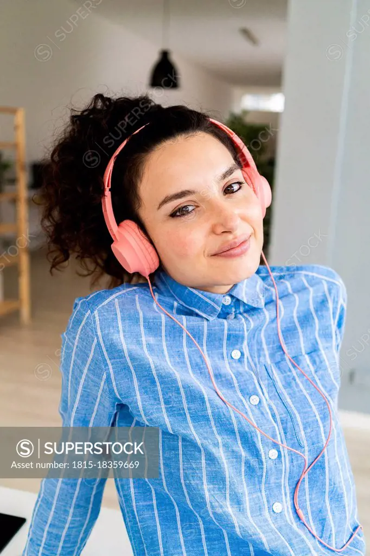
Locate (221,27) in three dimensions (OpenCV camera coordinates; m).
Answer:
(0.52, -3.58, 7.34)

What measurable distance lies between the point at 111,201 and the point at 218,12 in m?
6.49

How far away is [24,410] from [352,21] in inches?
95.9

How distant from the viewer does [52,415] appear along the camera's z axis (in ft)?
8.77

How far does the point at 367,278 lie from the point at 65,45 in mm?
5522

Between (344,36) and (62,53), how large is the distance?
512cm

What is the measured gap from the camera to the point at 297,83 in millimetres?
2299

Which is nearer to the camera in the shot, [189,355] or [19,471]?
[189,355]

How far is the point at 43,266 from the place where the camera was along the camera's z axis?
6199 millimetres

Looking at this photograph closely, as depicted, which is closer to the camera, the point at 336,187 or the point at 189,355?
the point at 189,355

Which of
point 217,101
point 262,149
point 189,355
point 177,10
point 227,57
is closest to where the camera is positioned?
point 189,355

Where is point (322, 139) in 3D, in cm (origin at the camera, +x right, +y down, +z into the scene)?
(63, -63, 233)

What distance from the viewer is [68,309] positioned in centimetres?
448

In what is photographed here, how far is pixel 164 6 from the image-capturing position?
641 centimetres

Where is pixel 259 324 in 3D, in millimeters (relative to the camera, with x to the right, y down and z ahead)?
(129, 81, 890)

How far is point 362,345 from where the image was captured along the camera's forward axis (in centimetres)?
251

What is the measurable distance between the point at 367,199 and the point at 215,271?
1.80 meters

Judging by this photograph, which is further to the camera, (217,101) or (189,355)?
(217,101)

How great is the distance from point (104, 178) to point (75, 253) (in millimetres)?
229

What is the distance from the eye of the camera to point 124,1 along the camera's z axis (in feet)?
20.2

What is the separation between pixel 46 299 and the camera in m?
4.71

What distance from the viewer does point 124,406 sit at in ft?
2.79

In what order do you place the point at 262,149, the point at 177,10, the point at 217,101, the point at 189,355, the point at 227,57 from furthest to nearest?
1. the point at 217,101
2. the point at 227,57
3. the point at 177,10
4. the point at 262,149
5. the point at 189,355
